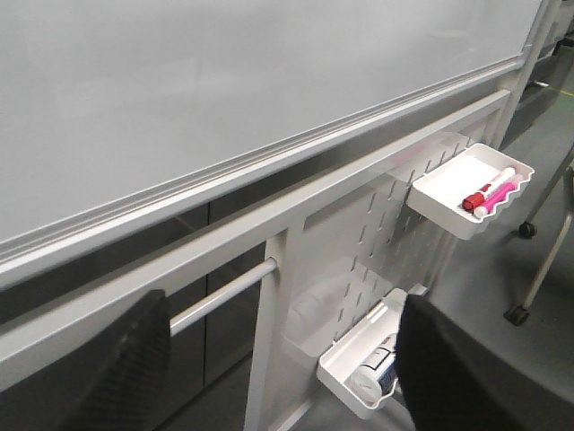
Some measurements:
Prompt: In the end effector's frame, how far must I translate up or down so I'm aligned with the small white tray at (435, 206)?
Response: 12.0 centimeters down

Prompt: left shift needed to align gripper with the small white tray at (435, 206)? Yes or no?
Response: no

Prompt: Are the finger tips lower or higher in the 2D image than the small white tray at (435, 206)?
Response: lower

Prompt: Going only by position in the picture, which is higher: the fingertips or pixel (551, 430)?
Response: the fingertips

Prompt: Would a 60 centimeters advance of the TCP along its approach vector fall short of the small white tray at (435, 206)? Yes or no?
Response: no

